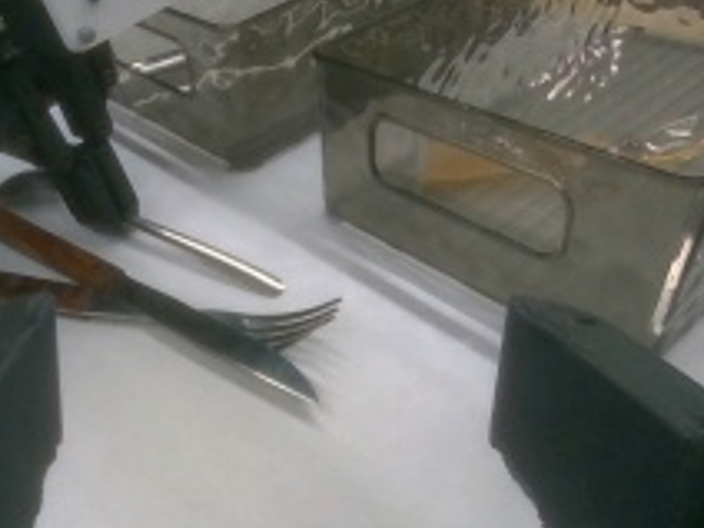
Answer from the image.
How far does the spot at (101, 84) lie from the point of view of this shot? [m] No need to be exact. Approx. 0.31 m
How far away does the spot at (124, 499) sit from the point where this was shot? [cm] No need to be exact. Approx. 22 cm
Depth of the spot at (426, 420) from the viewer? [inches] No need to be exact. Approx. 10 in
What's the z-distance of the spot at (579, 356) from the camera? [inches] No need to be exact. Approx. 3 in
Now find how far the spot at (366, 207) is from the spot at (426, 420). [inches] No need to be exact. Approx. 4 in
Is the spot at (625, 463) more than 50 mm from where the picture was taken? Yep
